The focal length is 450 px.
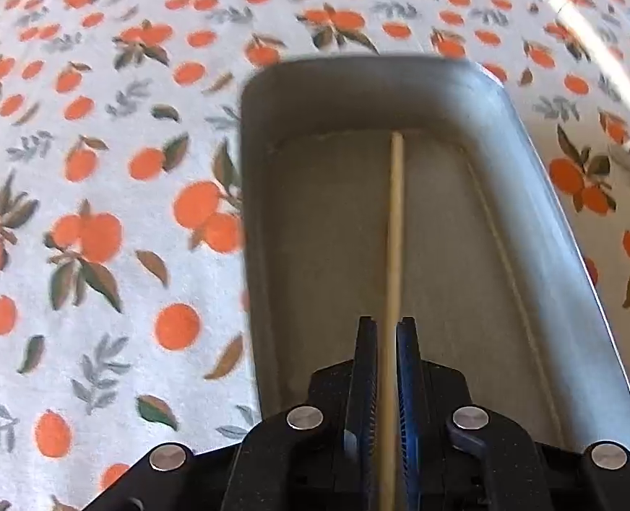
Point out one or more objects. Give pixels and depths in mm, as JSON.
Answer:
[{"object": "pale wooden chopstick", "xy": [393, 234], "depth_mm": 207}, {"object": "long grey metal tray", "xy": [561, 249], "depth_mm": 154}]

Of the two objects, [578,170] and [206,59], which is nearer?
[578,170]

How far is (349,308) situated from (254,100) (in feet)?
0.330

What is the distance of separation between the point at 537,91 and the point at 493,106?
104 millimetres

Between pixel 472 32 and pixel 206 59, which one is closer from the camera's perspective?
pixel 206 59

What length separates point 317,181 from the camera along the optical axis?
8.69 inches

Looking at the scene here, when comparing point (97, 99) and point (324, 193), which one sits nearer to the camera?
point (324, 193)

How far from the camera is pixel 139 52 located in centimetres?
27.3

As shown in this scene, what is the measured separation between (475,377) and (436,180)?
0.103m

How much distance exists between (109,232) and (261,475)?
176 mm

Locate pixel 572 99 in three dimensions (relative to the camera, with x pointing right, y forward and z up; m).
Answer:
(0.180, 0.262, 0.110)

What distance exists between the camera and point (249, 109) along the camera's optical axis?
18.5cm

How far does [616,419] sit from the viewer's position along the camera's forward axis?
0.413ft

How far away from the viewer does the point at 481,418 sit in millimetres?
77

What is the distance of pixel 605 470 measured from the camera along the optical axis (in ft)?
0.188

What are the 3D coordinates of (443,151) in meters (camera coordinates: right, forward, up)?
(0.069, 0.229, 0.057)

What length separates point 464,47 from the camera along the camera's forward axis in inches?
11.08

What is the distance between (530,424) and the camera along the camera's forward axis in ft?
0.547
